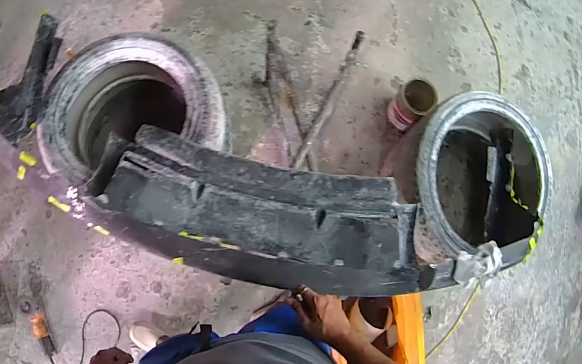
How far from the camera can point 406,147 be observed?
4.246 feet

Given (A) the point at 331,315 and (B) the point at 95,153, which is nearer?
(A) the point at 331,315

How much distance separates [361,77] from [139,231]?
123.9 cm

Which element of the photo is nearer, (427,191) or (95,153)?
(427,191)

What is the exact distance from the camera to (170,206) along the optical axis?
0.989 metres

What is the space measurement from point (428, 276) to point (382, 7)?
1444 millimetres

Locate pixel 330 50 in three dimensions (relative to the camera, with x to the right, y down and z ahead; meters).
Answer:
(0.193, -0.583, 1.705)

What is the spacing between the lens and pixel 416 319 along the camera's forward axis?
3.601ft

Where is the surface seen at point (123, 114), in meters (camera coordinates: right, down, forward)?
(-0.739, -0.291, 1.598)

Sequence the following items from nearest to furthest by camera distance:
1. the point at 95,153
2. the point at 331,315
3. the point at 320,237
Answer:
the point at 331,315
the point at 320,237
the point at 95,153

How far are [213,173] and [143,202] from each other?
0.673 feet

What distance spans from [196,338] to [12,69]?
1758 millimetres

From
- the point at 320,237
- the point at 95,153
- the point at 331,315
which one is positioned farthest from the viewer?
the point at 95,153

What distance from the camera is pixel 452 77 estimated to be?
5.746 feet

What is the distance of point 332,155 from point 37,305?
136.7 centimetres

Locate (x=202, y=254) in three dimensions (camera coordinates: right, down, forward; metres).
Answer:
(-0.180, 0.156, 0.801)

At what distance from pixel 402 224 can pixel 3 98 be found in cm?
123.7

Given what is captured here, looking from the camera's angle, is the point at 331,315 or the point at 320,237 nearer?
the point at 331,315

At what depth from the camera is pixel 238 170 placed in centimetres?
104.1

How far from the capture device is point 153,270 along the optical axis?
1.463m

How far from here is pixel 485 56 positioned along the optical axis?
182.7cm

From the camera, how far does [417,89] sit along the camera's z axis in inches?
64.28

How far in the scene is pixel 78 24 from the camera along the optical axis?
63.97 inches
